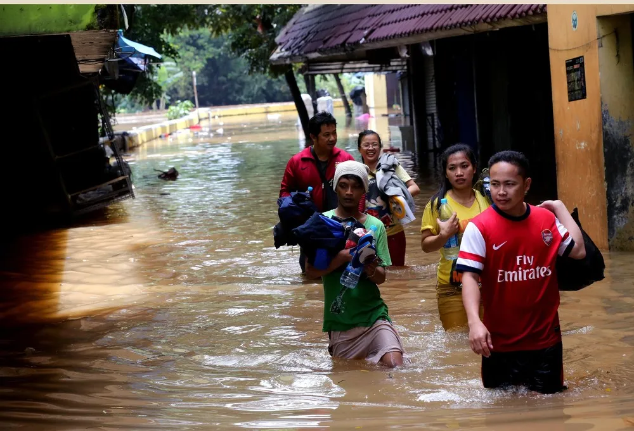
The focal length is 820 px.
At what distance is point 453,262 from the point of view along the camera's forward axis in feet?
18.1

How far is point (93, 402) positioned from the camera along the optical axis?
5.21 m

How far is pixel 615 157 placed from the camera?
28.5 feet

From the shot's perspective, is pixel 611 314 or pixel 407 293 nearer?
pixel 611 314

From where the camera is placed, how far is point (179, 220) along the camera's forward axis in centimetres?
1371

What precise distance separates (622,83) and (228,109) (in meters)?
54.4

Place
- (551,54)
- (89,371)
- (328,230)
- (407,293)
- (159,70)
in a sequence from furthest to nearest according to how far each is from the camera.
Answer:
(159,70), (551,54), (407,293), (89,371), (328,230)

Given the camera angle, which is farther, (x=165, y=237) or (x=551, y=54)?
(x=165, y=237)

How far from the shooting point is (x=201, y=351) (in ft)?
21.1

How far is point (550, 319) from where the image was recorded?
13.6 ft

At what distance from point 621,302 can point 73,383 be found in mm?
4491

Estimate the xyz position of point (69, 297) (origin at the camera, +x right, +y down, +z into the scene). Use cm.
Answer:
(-261, 87, 861)

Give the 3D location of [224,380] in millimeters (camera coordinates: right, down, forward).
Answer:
(-629, 1129, 5578)

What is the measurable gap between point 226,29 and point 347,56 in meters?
8.08

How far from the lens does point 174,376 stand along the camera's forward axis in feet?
18.8

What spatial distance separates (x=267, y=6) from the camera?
27797mm

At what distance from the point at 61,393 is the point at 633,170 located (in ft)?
20.3

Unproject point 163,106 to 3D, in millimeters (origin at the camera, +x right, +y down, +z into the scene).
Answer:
(-13095, -9326, 69938)

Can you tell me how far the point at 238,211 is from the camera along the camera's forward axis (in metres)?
14.4

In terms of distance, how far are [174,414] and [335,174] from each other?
178 cm

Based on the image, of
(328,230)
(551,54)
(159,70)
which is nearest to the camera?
(328,230)

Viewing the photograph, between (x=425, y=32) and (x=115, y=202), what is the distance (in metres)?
6.57
